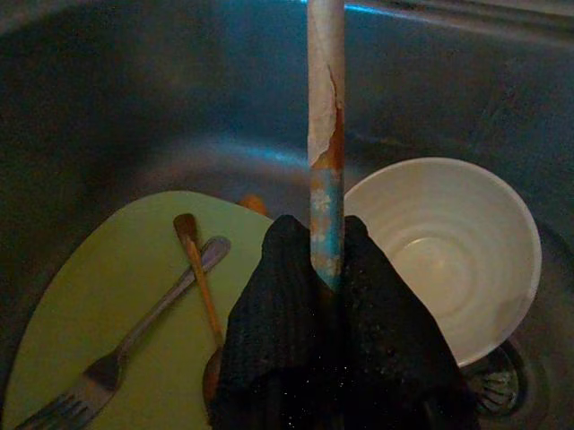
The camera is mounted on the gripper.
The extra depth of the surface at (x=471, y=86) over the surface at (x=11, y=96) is 3 in.
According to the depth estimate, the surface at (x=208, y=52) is 12 in from the camera.
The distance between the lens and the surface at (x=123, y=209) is 13 in.
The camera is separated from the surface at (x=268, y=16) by 12 in.
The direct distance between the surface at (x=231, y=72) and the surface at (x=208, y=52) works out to 1 in.
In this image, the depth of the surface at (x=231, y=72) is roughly 13 in.
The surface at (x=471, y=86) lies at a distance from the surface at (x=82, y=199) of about 13 in.
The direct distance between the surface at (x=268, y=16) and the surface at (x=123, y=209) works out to 8 in.
